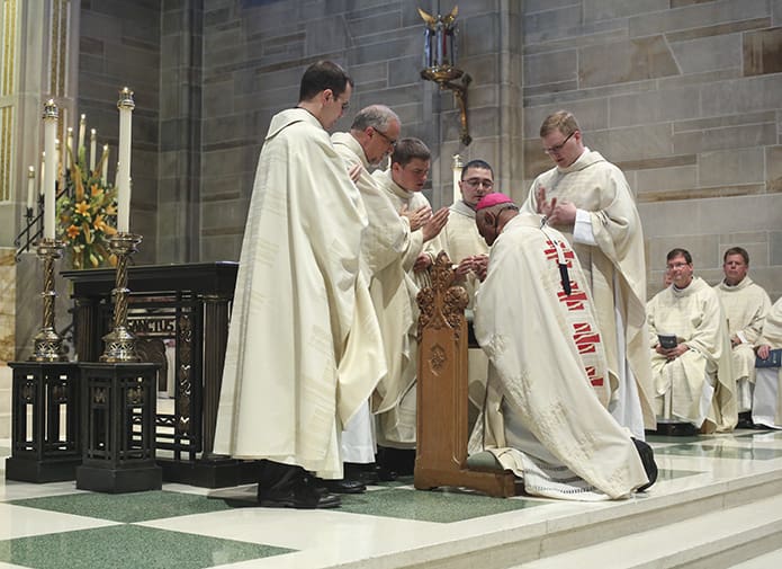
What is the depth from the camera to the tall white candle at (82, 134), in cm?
894.5
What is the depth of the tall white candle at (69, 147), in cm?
930.9
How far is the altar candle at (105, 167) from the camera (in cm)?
904.3
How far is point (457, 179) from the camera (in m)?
6.367
